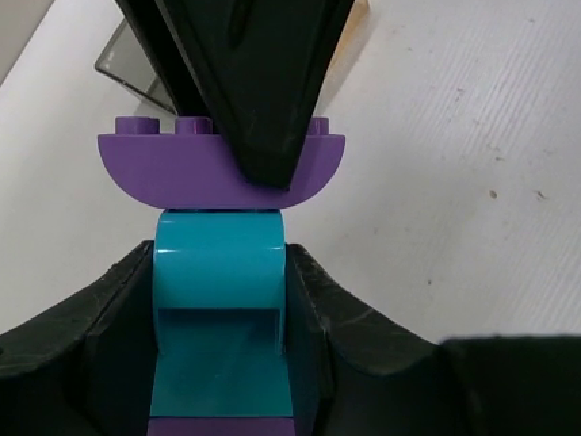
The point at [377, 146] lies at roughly 0.390m from the camera.
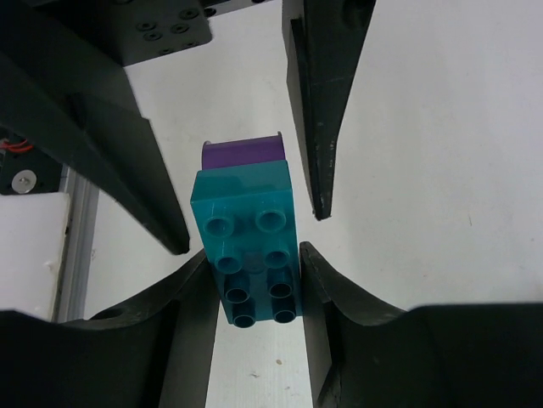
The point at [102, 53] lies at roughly 0.114m from the camera.
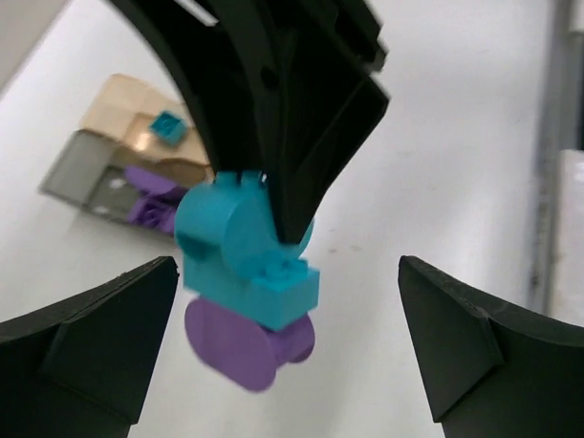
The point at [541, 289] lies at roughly 0.401m from the camera.
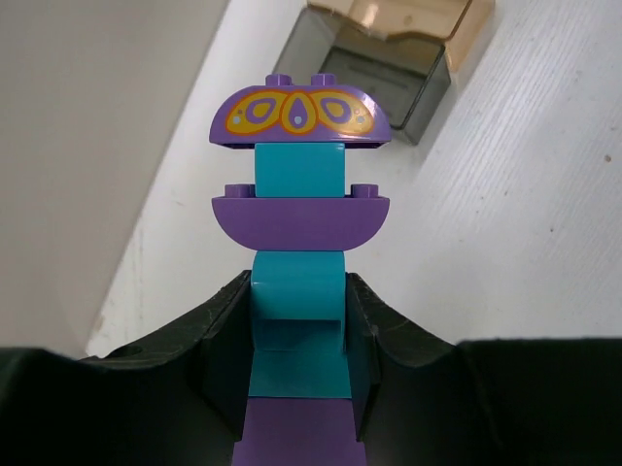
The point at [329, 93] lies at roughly 0.130m from the camera.
